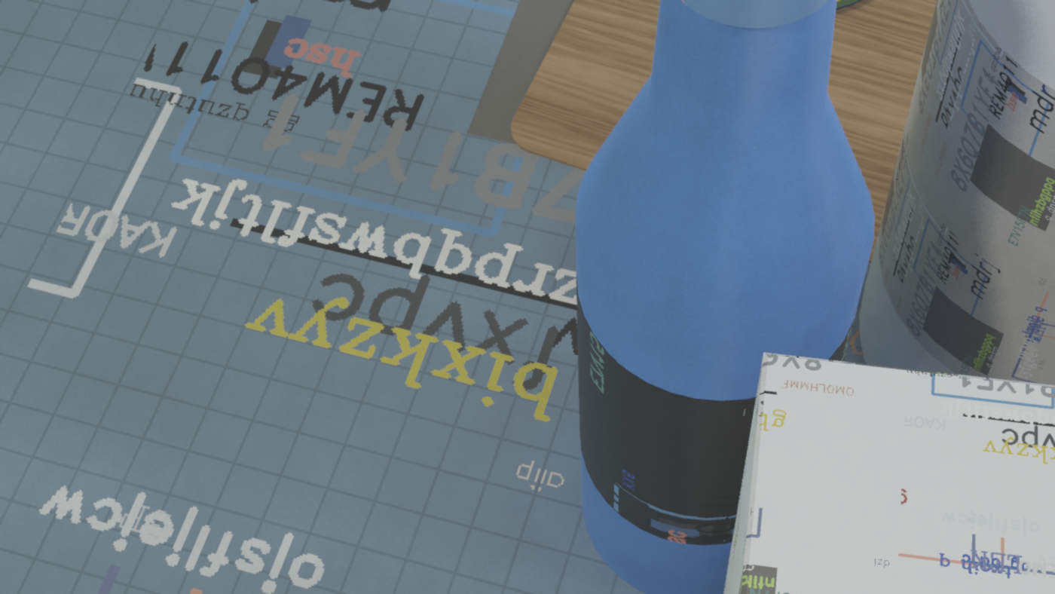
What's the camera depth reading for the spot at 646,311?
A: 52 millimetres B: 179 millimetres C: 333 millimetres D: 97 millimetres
C: 333 millimetres
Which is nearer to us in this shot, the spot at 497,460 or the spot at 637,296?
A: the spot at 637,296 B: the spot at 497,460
A: the spot at 637,296
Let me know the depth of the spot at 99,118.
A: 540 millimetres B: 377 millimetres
A: 540 millimetres
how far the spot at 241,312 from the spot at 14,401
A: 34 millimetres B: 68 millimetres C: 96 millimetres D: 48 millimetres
B: 68 millimetres
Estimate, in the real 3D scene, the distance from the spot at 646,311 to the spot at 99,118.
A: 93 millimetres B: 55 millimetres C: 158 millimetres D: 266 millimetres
D: 266 millimetres
